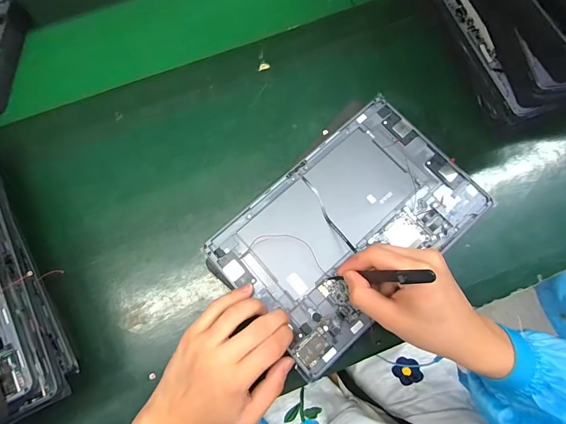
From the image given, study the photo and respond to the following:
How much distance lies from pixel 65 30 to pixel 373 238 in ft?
1.60

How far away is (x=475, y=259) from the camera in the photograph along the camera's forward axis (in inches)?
13.81

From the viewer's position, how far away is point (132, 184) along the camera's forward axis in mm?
364

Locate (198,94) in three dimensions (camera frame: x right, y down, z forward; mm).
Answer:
(-101, -139, 391)

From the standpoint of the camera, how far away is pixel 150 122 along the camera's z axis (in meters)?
0.39

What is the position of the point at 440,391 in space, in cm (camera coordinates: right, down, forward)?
(21.7, 24.7, 45.2)

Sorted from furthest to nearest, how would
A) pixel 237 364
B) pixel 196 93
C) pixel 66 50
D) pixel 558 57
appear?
pixel 66 50, pixel 196 93, pixel 558 57, pixel 237 364

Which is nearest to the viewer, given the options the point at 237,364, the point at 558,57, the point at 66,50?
the point at 237,364

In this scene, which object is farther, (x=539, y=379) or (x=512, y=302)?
(x=512, y=302)

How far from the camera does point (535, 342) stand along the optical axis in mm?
290

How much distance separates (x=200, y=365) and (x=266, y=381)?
61 mm

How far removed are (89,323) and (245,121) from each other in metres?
0.28

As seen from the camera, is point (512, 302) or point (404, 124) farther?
point (512, 302)

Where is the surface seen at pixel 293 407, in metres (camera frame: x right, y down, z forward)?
(0.016, 0.285, 0.479)

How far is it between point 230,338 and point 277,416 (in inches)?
10.96

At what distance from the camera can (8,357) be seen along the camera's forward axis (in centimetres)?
25.1

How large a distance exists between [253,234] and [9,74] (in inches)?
14.49

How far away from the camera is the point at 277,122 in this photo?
387 mm

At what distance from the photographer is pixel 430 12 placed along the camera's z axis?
1.271 feet

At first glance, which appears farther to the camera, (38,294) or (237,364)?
(38,294)

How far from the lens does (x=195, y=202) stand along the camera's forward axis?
1.184 feet

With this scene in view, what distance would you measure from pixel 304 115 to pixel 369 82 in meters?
0.09

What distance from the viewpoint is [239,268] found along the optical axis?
32.4 cm
